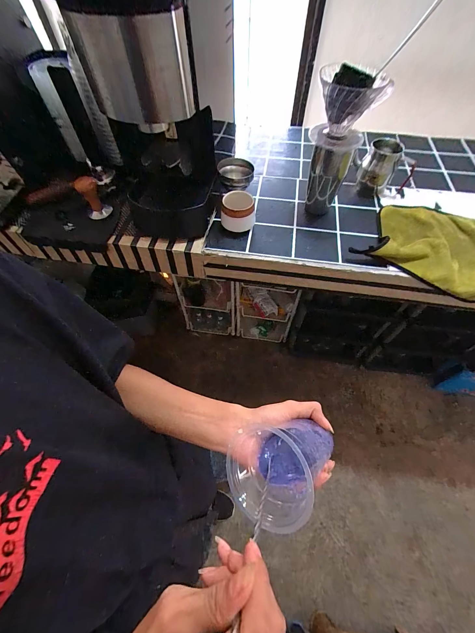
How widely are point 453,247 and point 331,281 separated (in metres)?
0.262

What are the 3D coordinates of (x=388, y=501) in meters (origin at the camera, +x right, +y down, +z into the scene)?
(0.643, 0.785, 1.096)

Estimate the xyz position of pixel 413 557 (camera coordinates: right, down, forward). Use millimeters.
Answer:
(687, 941, 1008)

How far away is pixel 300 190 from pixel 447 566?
1479mm

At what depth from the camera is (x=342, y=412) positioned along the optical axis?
1.317 meters

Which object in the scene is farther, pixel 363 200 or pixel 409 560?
pixel 409 560

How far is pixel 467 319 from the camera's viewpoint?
3.437ft

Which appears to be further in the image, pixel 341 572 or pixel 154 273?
pixel 154 273

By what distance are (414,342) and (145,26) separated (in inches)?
53.98

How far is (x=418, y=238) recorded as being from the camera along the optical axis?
1.825 ft

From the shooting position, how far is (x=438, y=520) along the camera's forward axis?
106.2 centimetres

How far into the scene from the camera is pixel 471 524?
3.428ft

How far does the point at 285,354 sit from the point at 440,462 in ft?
2.755

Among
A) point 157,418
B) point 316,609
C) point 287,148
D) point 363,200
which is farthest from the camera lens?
point 316,609

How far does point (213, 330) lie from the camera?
58.04 inches

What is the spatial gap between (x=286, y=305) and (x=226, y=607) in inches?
44.27

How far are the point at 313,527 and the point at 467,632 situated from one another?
55.9 centimetres

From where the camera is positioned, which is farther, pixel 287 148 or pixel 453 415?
pixel 453 415

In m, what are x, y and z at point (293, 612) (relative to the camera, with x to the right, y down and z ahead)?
(0.202, 1.072, 0.935)

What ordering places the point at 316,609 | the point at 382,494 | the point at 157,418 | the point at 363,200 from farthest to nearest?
the point at 382,494, the point at 316,609, the point at 363,200, the point at 157,418

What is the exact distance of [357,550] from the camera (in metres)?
1.023

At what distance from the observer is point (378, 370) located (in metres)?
1.375

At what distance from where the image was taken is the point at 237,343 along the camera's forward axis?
1493 mm
